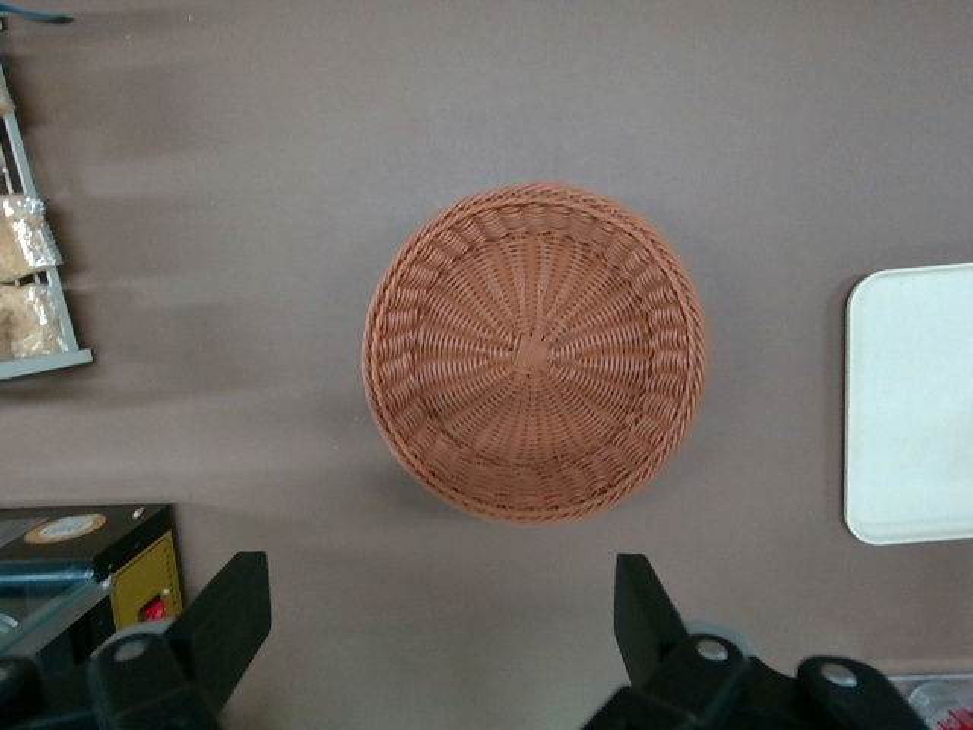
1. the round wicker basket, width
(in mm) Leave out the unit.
288
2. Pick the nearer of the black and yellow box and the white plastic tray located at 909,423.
black and yellow box
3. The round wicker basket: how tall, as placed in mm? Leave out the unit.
60
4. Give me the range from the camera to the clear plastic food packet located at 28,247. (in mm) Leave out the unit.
515
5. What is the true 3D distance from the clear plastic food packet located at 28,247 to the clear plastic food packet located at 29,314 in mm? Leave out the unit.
60
